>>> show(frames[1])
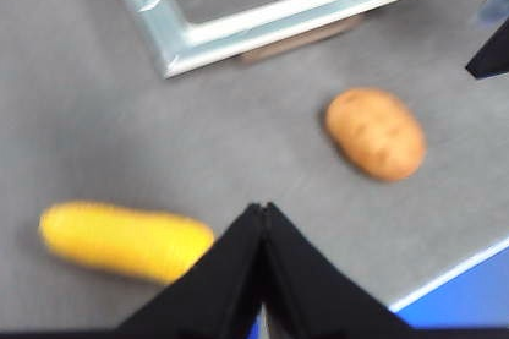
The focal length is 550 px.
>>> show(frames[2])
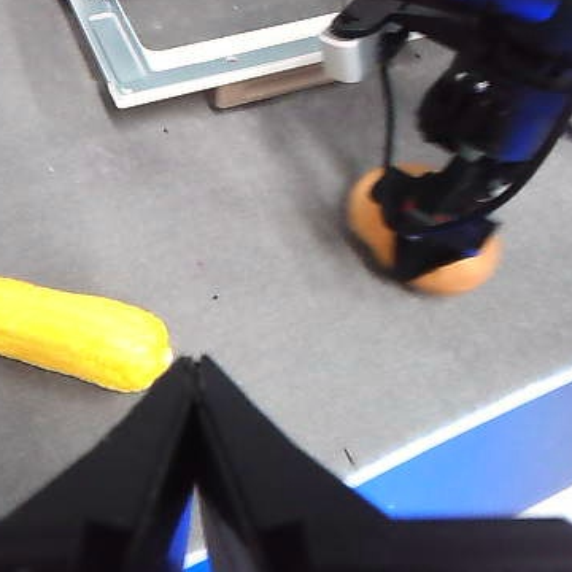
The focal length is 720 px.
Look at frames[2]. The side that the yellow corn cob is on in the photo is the left.
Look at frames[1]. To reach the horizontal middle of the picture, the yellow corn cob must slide right.
